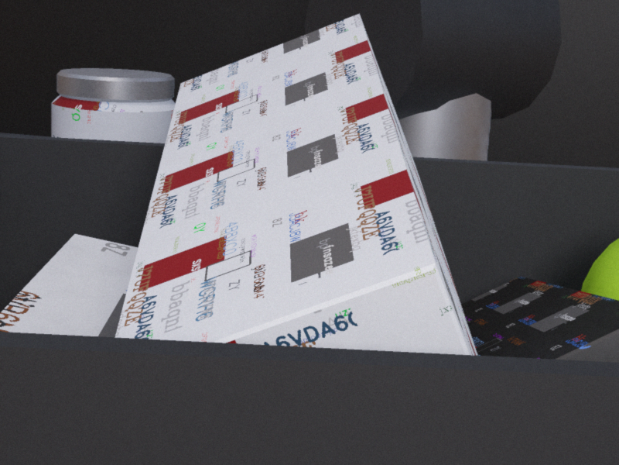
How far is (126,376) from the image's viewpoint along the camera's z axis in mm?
184

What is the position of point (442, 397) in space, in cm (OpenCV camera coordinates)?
(2.4, 3.0, 18.6)

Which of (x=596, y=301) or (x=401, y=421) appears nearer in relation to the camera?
(x=401, y=421)

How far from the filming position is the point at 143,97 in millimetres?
628

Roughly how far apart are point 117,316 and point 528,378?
0.15 m

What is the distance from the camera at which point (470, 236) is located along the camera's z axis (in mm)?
439

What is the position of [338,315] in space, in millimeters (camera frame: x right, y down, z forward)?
(6, 16, 202)

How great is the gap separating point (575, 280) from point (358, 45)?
0.542ft

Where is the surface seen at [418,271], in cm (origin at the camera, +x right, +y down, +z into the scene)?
(2.1, 0.8, 19.9)

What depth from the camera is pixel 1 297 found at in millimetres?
442

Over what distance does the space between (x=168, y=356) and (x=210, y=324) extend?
2.8cm

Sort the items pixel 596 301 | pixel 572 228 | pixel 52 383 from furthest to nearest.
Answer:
1. pixel 572 228
2. pixel 596 301
3. pixel 52 383

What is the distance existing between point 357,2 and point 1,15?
0.78m

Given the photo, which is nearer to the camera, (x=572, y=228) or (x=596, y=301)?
(x=596, y=301)

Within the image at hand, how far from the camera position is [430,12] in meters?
0.55

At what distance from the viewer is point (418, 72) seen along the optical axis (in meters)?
0.55

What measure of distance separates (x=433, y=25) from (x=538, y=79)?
0.322ft

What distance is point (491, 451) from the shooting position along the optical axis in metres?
0.19

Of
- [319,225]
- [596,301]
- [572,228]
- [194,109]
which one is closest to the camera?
[319,225]

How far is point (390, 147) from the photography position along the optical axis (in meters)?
0.26

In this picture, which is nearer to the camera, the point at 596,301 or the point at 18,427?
the point at 18,427

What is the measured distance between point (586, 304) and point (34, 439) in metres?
0.18

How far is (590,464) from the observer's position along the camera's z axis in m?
0.19
